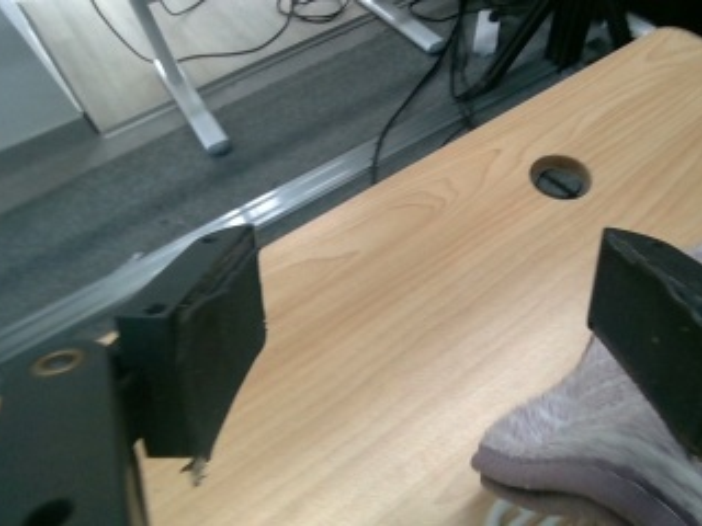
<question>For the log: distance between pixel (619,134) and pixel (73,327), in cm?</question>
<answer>111 centimetres.</answer>
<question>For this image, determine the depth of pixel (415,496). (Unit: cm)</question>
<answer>26 centimetres.</answer>
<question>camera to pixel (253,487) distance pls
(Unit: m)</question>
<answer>0.27 metres.</answer>
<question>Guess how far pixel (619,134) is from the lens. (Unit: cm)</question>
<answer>39 centimetres.</answer>
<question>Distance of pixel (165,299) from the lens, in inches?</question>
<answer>3 inches.</answer>
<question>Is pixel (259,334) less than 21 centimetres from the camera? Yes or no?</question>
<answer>Yes.</answer>
